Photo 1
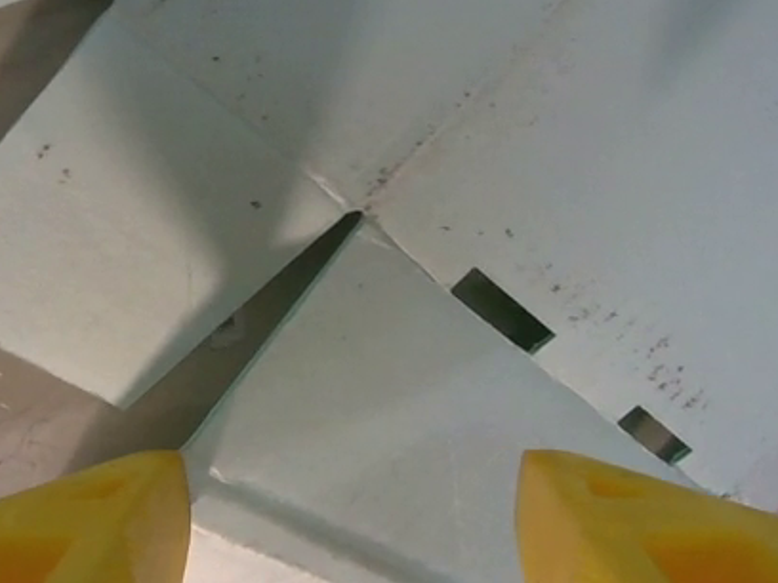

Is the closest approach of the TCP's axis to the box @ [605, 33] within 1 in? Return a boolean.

false

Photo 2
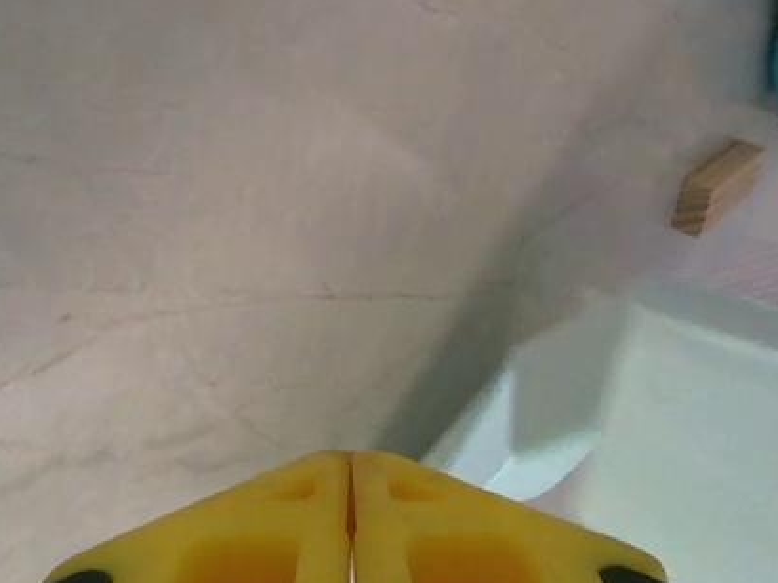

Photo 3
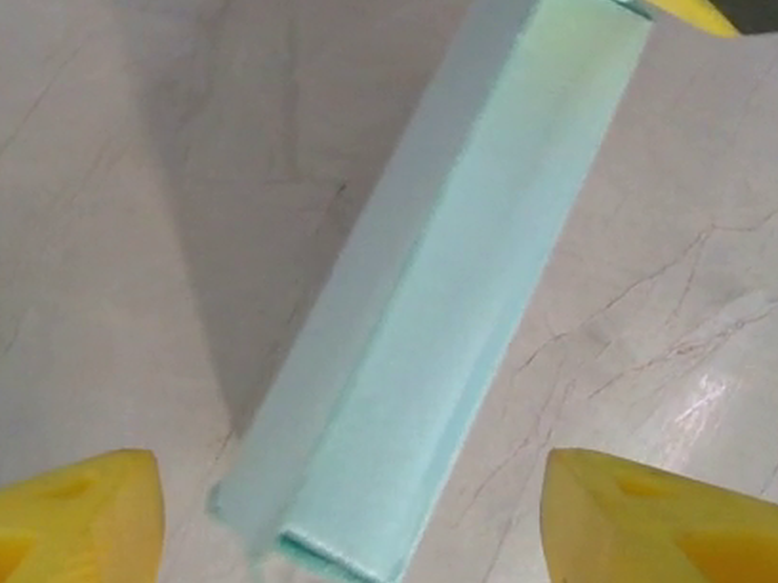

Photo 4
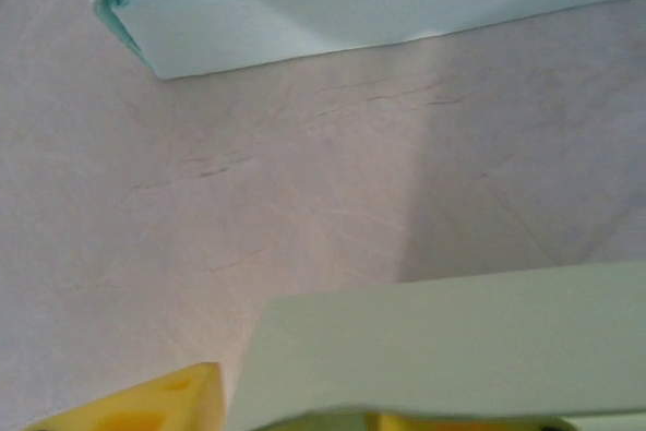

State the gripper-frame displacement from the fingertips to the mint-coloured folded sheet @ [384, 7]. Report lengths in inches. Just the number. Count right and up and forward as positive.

[+0.9, +2.9, +1.9]

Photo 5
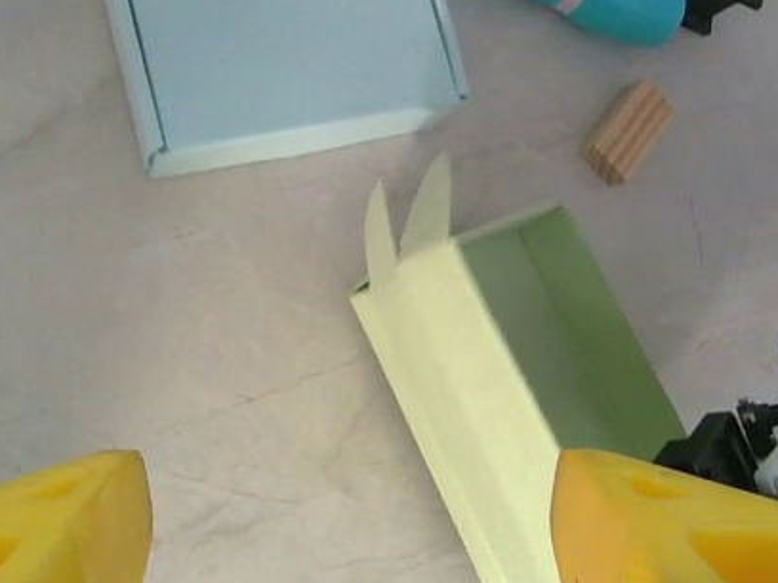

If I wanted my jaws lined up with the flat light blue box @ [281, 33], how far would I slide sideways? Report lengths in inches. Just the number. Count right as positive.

-1.1

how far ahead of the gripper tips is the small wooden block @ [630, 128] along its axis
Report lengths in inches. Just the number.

13.1

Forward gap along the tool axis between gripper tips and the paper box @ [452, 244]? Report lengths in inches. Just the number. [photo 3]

3.1

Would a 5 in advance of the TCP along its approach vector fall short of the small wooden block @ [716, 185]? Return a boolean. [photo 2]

true

